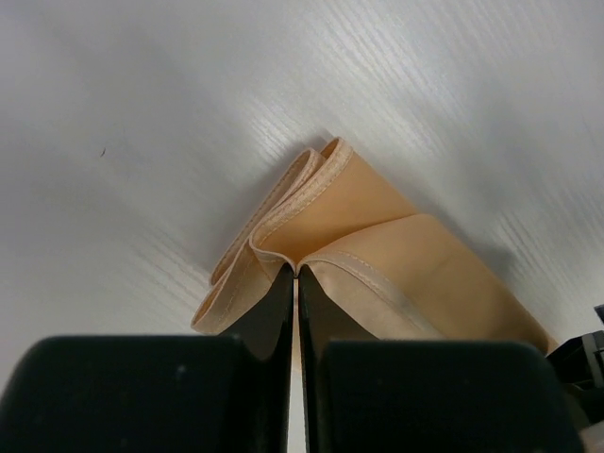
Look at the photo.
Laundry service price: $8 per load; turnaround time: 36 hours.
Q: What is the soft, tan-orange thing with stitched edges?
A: A folded piece of cloth
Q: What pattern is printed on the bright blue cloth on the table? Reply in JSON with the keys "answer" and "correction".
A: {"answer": null, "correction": "The cloth is not bright blue; it is a plain tan-orange colour with no printed pattern."}
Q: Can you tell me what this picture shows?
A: A dark two-fingered gripper is over a folded tan-orange cloth with stitched edges, lying on a pale grey-white surface.
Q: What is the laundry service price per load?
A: $8 per load
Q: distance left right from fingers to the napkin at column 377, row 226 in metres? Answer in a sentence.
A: The off-center distance of the napkin at column 377, row 226 from the gripper centerline is 0.037 m to the right.
